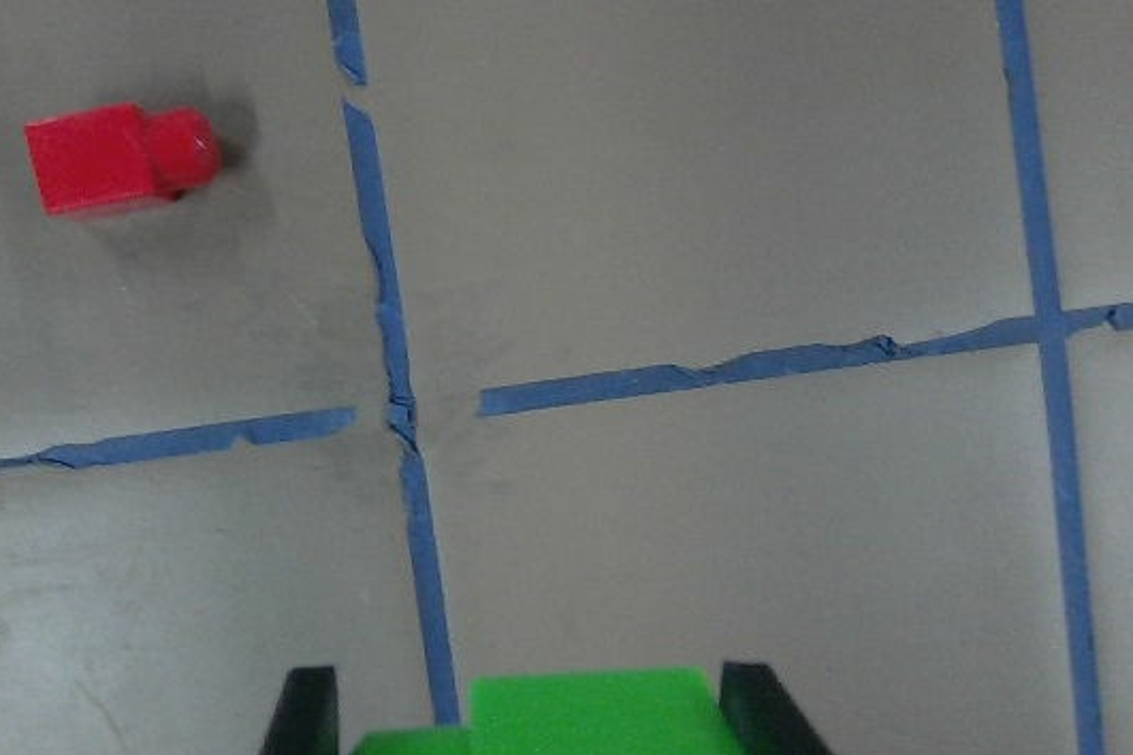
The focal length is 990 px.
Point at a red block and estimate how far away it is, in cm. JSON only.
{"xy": [116, 156], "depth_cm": 32.4}
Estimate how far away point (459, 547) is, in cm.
36.5
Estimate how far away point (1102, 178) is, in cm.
35.3
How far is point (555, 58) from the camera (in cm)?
35.1
